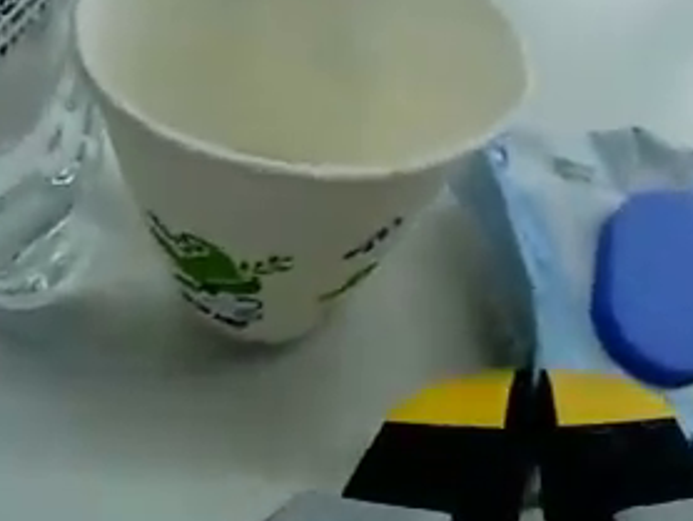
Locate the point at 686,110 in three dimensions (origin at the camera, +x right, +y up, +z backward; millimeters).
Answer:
(175, 74, -225)

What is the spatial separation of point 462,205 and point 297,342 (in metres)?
0.067

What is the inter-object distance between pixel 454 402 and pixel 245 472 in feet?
0.170

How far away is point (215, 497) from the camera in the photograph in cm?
11.0

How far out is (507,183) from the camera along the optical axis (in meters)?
0.151

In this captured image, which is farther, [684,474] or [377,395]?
[377,395]

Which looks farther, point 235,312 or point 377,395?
point 377,395

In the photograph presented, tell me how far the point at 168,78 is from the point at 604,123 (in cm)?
18.3

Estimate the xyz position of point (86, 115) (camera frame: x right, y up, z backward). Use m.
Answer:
(-0.056, 0.025, -0.098)

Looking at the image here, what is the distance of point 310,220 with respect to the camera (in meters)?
0.069

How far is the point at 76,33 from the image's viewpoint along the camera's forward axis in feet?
0.192

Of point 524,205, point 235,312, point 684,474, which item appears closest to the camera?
point 684,474

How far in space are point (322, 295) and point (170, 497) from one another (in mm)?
61

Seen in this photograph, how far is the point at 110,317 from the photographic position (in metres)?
0.123

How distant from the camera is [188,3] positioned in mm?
86

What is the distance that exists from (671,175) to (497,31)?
0.445 feet

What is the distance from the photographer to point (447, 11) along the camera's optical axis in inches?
3.43

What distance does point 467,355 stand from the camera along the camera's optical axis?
139 mm

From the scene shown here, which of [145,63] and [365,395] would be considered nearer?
[145,63]

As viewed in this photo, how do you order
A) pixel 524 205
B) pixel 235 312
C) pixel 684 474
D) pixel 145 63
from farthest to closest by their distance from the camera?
pixel 524 205 > pixel 235 312 > pixel 145 63 > pixel 684 474

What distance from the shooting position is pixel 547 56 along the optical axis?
215 mm

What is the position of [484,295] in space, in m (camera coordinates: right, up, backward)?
(0.039, -0.010, -0.149)
